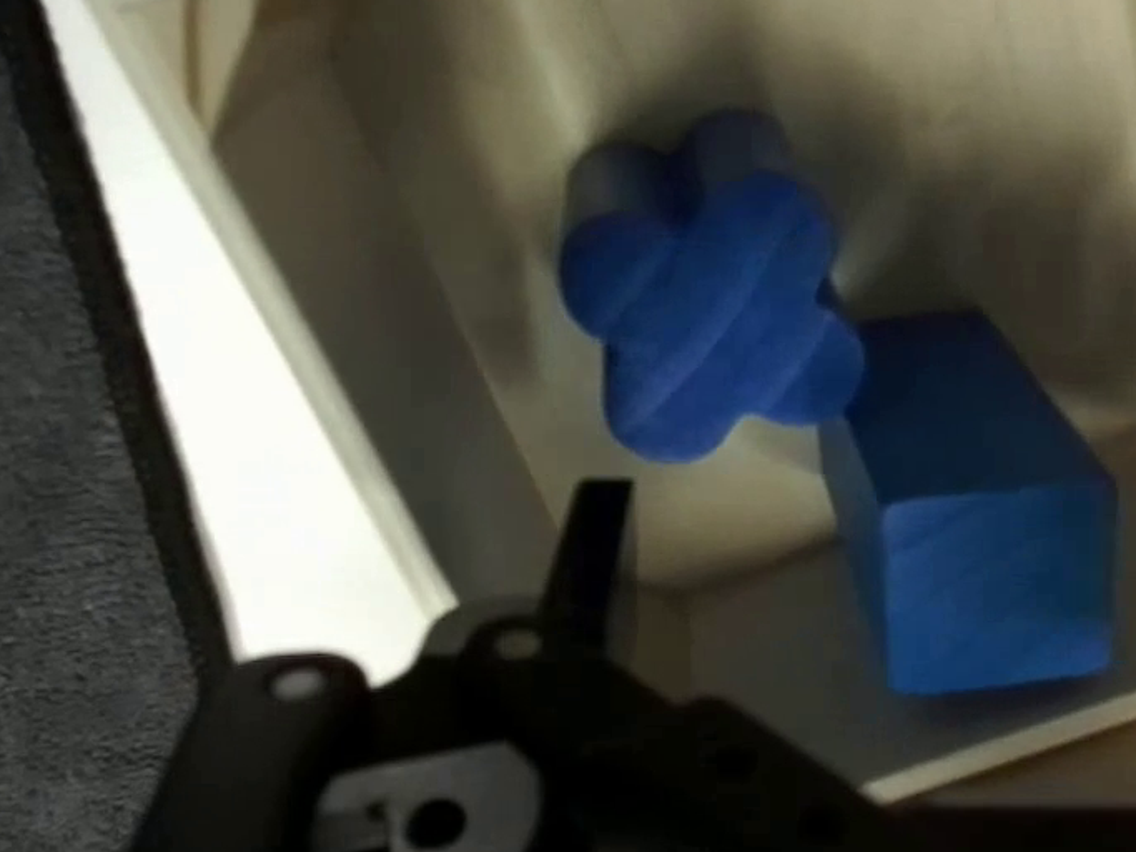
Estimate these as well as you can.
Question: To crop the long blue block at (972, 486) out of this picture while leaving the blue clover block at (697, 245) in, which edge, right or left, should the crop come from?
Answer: Right

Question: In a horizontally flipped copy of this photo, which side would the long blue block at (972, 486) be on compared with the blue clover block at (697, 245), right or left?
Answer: Left

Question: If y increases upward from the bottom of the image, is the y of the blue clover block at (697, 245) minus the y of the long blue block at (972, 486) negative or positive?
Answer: Positive

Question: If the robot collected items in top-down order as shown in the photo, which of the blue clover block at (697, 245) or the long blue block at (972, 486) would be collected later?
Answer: The long blue block

